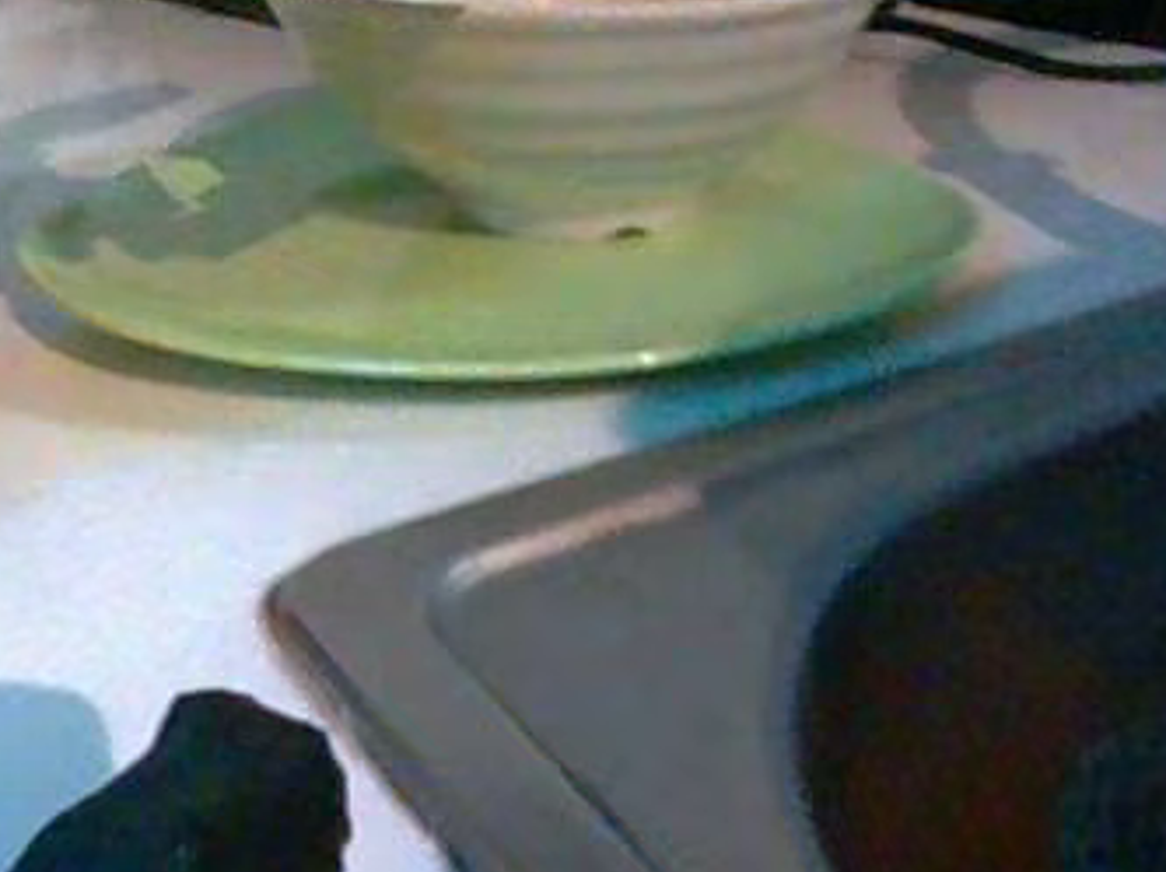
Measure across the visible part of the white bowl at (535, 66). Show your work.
Physical size: about 12.1 cm
Edges: (313, 66), (835, 66)
Size in the image = 835 - 313 = 522 px
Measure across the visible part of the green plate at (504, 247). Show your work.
Physical size: about 22.0 cm
Edges: (53, 212), (929, 281)
Size in the image = sqrt((929 - 53)^2 + (281 - 212)^2) = 879 px
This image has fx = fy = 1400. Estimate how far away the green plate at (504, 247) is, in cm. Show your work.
Distance from the camera = focal length * physical size / size in the image = 1400 * 22.0 / 879 = 35.0 cm
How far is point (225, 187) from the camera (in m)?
0.385
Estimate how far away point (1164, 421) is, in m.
0.305
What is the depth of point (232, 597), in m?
0.246
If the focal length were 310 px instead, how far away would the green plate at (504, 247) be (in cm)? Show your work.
Distance from the camera = focal length * physical size / size in the image = 310 * 22.0 / 879 = 7.8 cm
